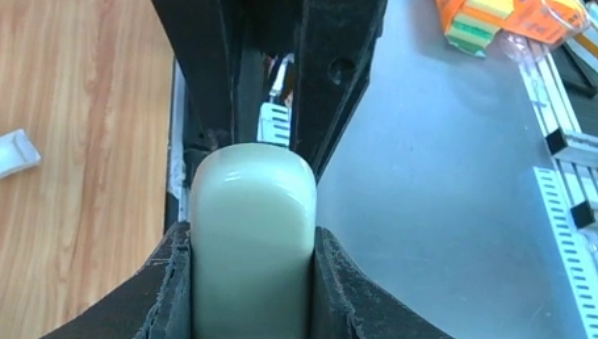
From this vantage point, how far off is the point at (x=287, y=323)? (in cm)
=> 12.7cm
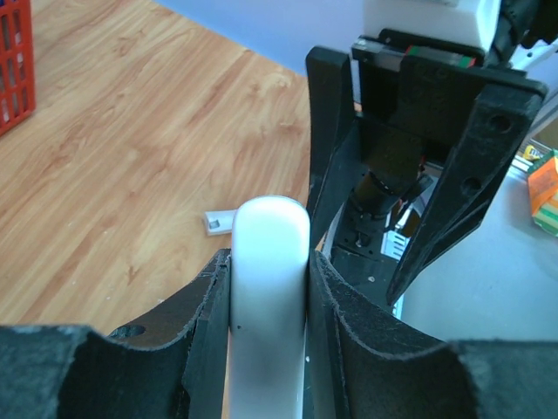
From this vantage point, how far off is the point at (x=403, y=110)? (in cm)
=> 19.7cm
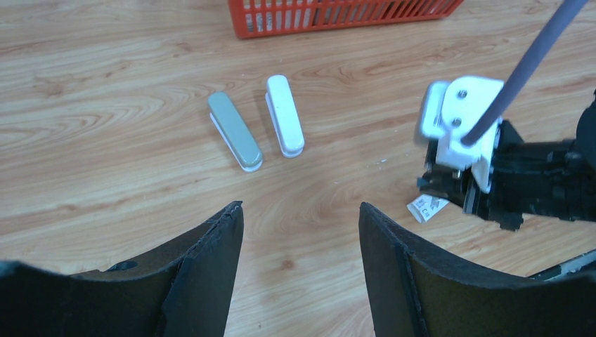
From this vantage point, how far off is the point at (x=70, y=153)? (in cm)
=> 38.3cm
